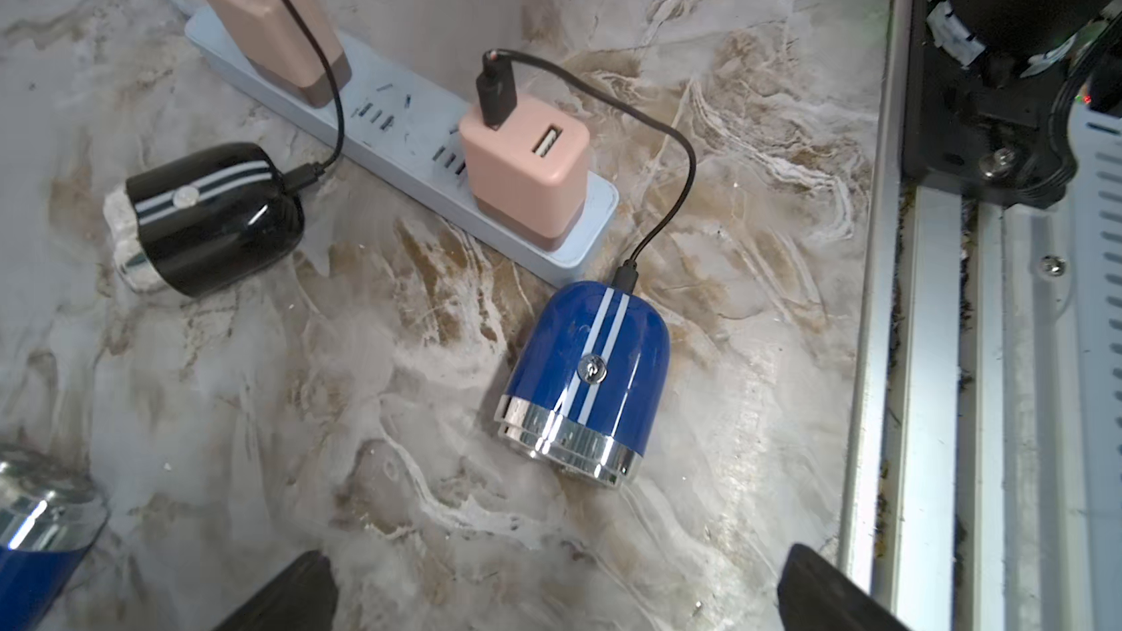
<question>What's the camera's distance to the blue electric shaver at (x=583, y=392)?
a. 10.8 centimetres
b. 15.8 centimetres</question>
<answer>b.</answer>
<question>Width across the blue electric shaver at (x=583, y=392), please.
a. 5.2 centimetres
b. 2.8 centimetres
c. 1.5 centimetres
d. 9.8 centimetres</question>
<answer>a.</answer>
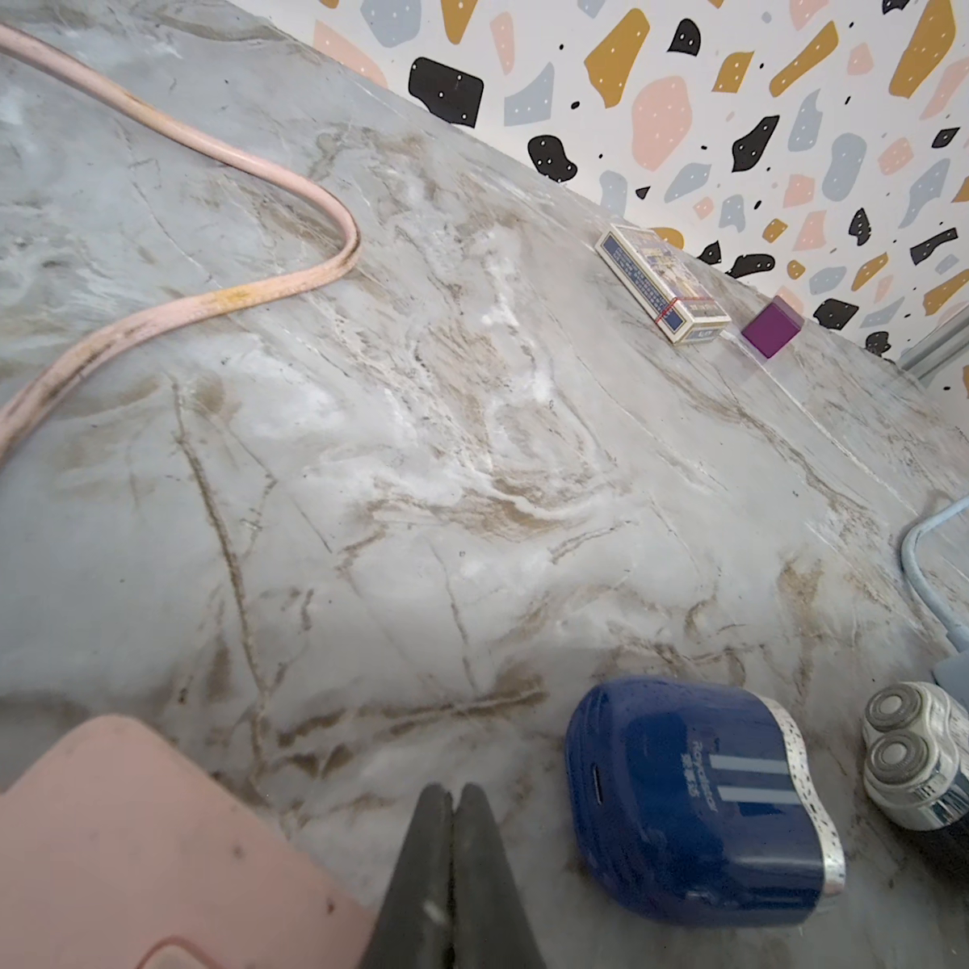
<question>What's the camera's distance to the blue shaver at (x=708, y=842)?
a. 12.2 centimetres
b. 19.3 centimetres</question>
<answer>a.</answer>
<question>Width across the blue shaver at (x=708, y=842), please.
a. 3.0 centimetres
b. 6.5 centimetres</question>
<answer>b.</answer>
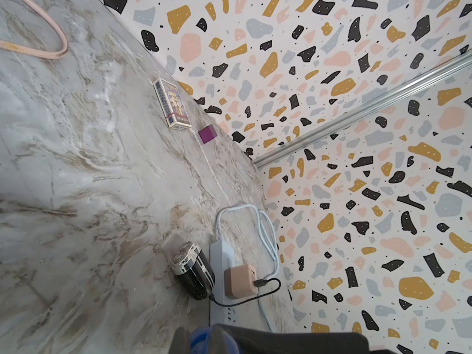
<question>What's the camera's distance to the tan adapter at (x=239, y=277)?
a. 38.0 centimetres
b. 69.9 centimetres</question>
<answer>a.</answer>
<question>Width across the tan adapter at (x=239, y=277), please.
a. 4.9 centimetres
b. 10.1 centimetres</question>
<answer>a.</answer>
